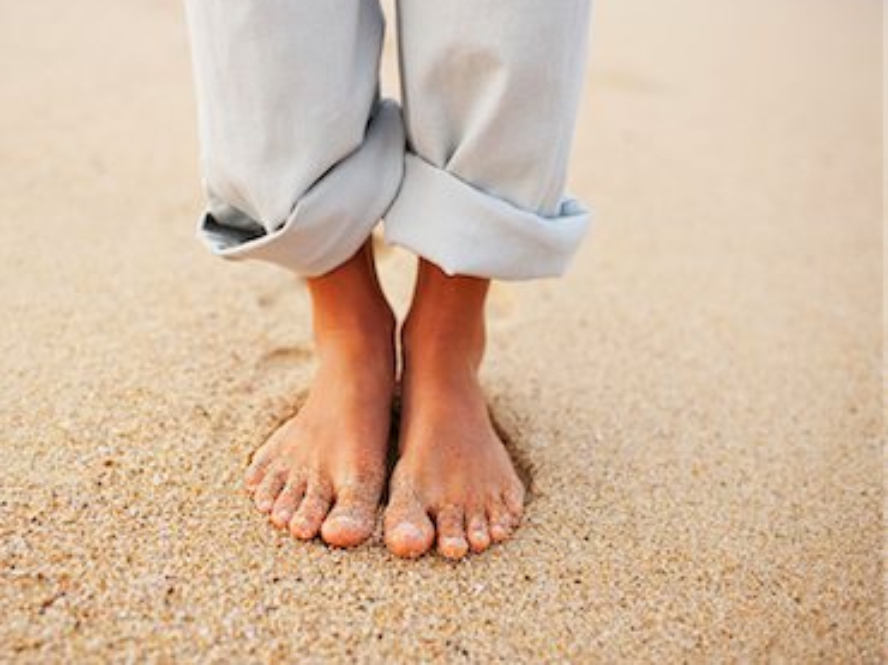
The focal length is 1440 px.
Prompt: Tell me by how much the spot at pixel x=795, y=356 is farther from the camera than the spot at pixel x=330, y=358. (in millimeters)
Response: That's about 198 millimeters.

Prompt: How far back from the lens is the rolled-up pant cuff @ x=327, y=207, in millimeters?
Response: About 929 millimeters from the camera.

Prompt: If I drew a straight line from the rolled-up pant cuff @ x=327, y=207 to the cuffed hem @ x=478, y=226, how long would it be, in millimeters?
Response: Somewhere around 100 millimeters.

Prompt: Depth to the spot at pixel x=423, y=358, please. (in millimeters)
Response: I'd estimate 1037 millimeters.

Prompt: Depth estimate for the cuffed hem @ x=478, y=226, please. (in millimeters)
Response: 938 millimeters or so.

Prompt: Report the depth value at the spot at pixel x=426, y=106. (in millimeters)
Response: Maybe 930 millimeters.

